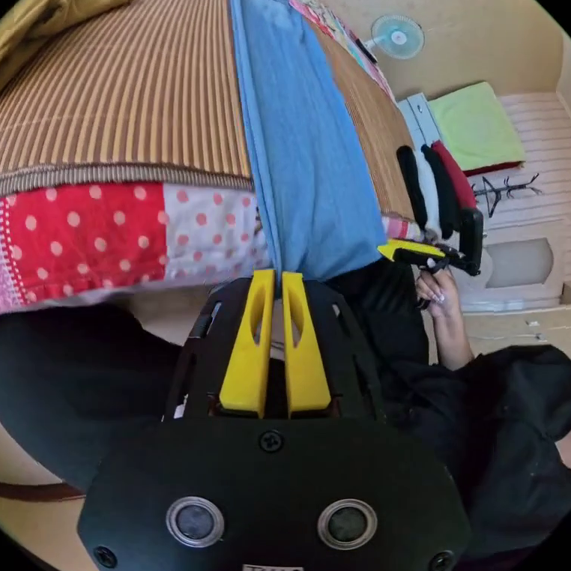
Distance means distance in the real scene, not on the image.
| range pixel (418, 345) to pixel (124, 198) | 673 millimetres. |
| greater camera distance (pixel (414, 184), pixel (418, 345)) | Pixel (414, 184). |
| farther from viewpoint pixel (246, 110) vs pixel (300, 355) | Pixel (246, 110). |
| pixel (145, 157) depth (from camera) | 118 millimetres. |
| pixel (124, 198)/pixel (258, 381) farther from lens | Pixel (124, 198). |
